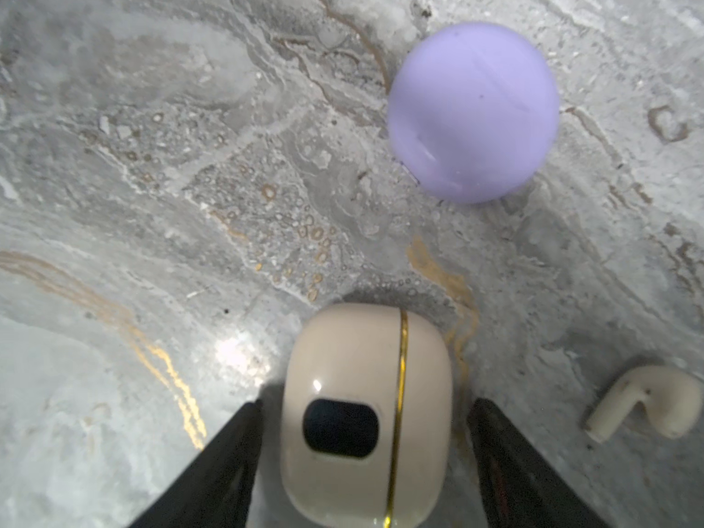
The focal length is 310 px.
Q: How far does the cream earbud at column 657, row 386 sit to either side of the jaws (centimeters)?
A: 8.6 cm to the right
